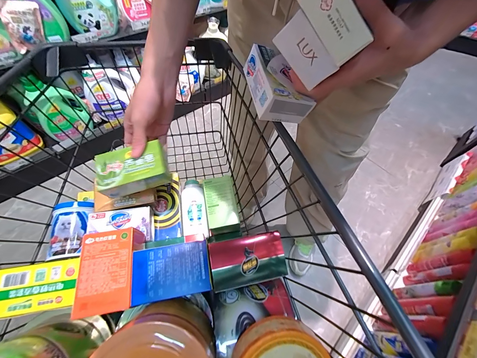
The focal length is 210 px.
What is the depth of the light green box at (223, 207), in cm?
40.8
